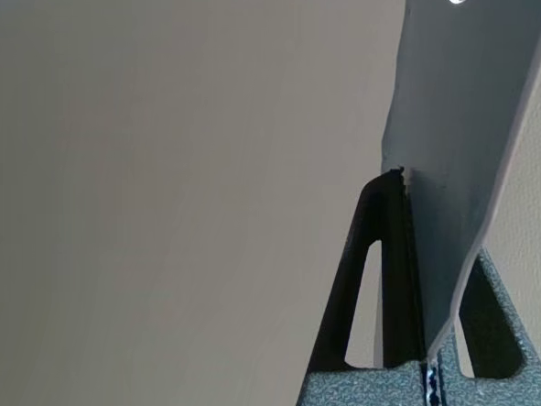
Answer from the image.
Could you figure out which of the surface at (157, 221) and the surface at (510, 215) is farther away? surface at (157, 221)
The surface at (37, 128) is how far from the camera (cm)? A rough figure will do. 47
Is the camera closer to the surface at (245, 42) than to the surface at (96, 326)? yes
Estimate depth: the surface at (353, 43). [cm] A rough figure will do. 21
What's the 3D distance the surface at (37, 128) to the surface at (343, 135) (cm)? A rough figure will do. 31
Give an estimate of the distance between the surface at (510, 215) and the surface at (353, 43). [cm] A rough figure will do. 8
